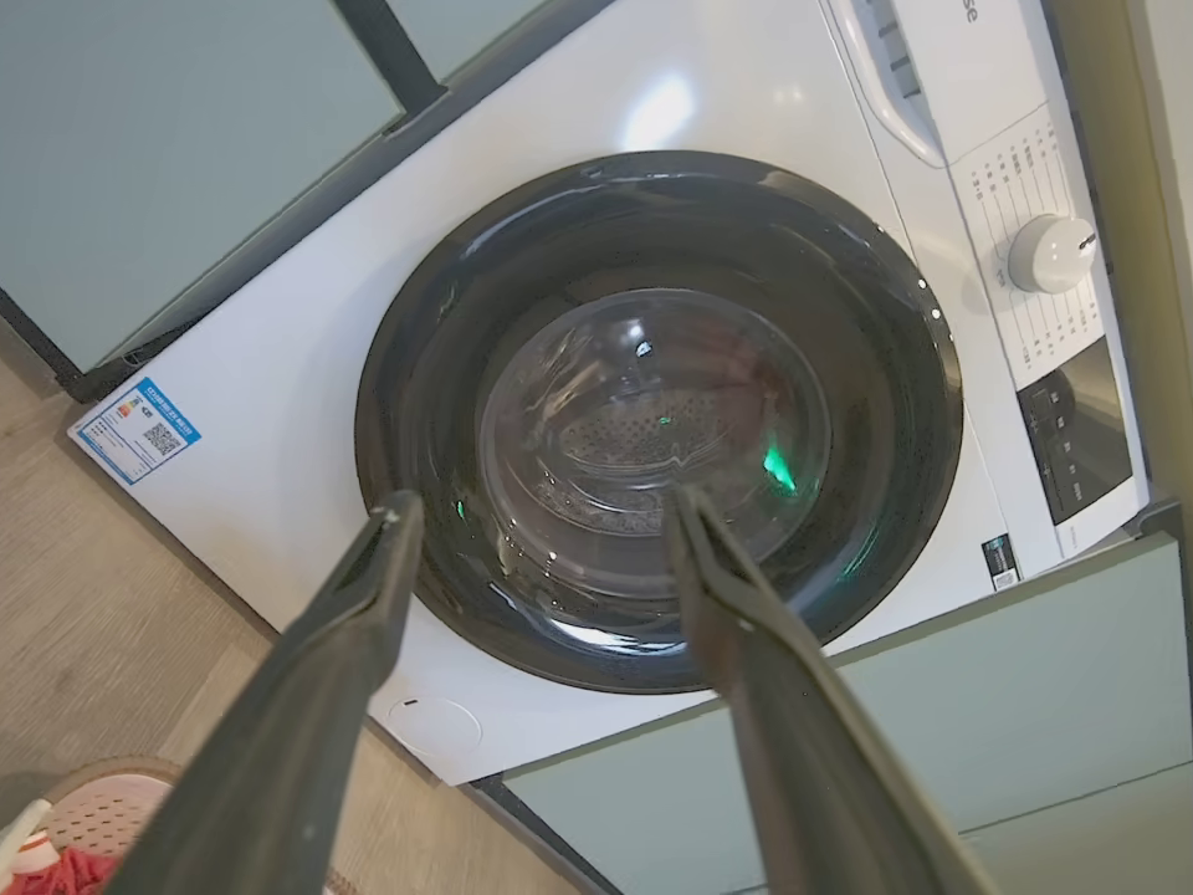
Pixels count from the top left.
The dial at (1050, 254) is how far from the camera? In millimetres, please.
I'd say 418 millimetres.

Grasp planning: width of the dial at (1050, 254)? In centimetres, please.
Best guess: 6.1 centimetres.

